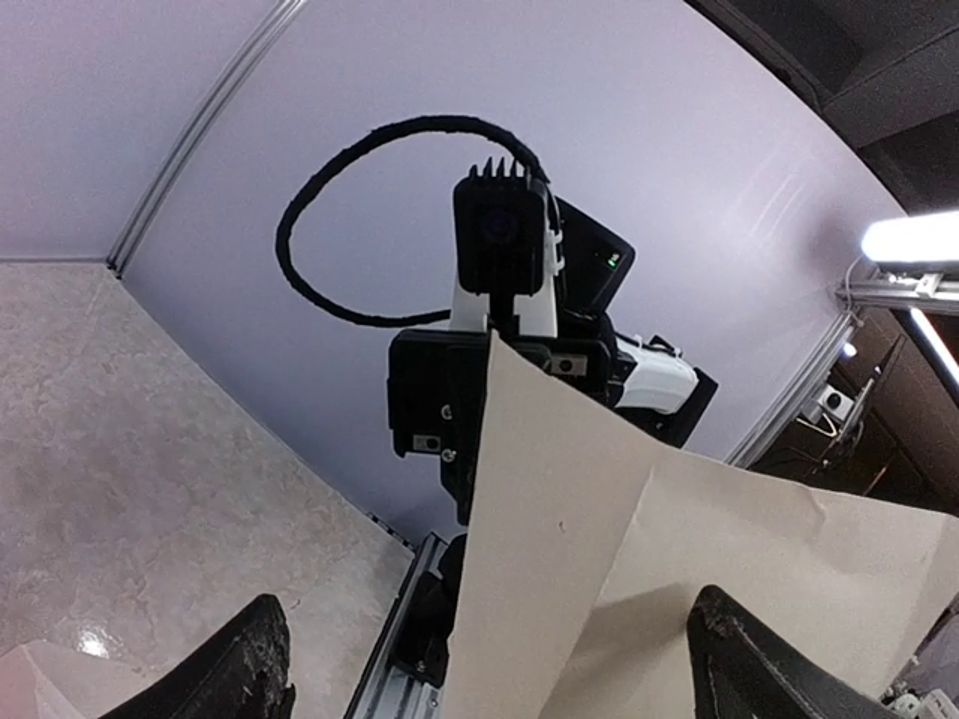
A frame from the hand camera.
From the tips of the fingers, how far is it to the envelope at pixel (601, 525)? Approximately 2.9 cm
